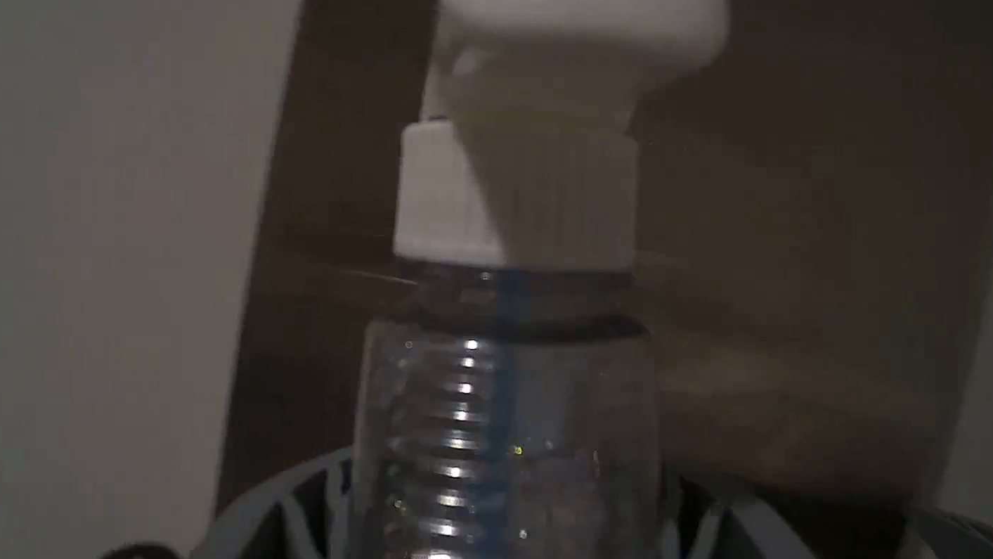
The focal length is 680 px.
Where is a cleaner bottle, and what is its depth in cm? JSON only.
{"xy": [504, 463], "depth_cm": 8.5}
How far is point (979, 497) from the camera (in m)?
0.345
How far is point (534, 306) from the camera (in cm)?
9.0
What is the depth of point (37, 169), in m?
0.329
